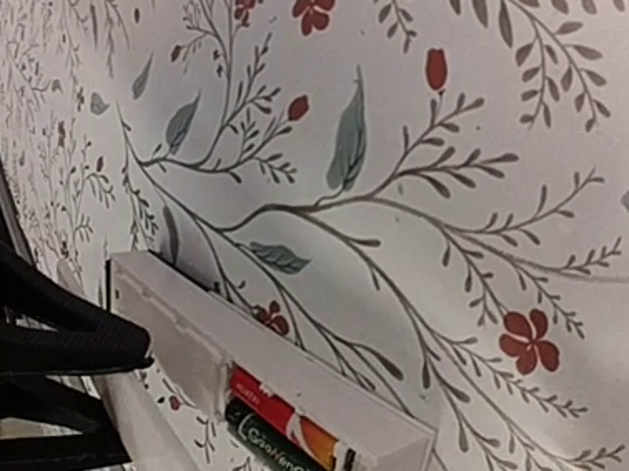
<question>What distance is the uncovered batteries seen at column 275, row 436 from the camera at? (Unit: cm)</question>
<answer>14.1 cm</answer>
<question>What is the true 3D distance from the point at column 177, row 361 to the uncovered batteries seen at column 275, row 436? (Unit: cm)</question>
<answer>5.1 cm</answer>
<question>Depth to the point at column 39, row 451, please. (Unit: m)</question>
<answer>0.146 m</answer>
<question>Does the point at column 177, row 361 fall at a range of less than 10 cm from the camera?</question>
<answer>No</answer>
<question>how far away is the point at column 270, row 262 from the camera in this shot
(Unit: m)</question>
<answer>0.174 m</answer>
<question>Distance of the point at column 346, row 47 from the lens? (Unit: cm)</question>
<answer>14.2 cm</answer>
